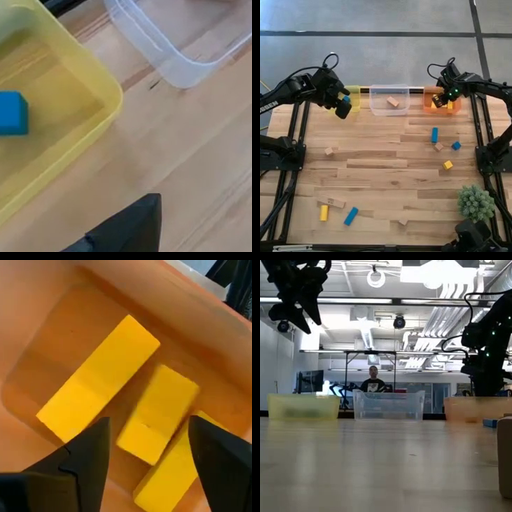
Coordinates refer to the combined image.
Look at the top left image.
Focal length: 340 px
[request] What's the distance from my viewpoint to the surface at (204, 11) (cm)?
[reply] Somewhere near 35.9 cm.
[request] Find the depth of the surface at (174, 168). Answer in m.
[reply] Maybe 0.319 m.
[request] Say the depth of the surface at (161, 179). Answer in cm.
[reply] It's about 31.7 cm away.
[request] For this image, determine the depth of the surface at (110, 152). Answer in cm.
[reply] I'd say 32.2 cm.
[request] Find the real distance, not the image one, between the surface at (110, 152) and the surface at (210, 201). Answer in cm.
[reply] I get 10.4 cm.
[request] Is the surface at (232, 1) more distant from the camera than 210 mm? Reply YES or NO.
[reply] YES
